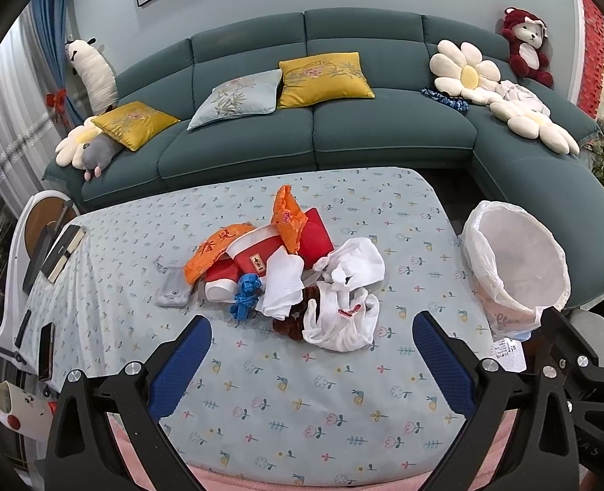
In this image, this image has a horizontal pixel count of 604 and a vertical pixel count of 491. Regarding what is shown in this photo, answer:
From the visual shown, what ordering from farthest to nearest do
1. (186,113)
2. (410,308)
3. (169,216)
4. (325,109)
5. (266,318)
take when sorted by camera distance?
(186,113)
(325,109)
(169,216)
(266,318)
(410,308)

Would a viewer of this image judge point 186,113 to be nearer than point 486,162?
No

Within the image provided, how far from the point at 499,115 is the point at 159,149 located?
159.9cm

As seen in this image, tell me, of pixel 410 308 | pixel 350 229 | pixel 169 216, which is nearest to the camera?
pixel 410 308

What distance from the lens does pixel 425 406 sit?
0.761 feet

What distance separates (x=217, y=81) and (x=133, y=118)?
1.767 feet

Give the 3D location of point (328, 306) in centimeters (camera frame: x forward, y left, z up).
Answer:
(32.3, -3.6, -8.1)

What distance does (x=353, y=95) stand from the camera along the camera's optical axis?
2.999 ft

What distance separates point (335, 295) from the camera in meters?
0.34

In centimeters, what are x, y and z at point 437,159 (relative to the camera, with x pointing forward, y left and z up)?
(87.4, -56.1, 35.9)

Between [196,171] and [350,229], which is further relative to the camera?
[196,171]

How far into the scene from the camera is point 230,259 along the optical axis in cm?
38.9

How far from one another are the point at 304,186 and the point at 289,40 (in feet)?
3.85

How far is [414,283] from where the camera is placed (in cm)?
34.7

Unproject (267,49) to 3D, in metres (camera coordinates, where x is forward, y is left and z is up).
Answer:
(1.086, 0.210, 1.130)

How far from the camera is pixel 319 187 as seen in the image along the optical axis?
52.3 cm

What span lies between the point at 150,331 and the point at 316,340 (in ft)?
0.95

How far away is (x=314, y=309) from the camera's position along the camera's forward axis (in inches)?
12.08

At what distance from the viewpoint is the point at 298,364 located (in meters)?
0.30

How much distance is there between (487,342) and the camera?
0.26m

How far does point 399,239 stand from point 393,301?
0.394 feet

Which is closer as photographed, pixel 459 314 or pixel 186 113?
pixel 459 314

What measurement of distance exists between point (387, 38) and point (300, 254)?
1.44 m
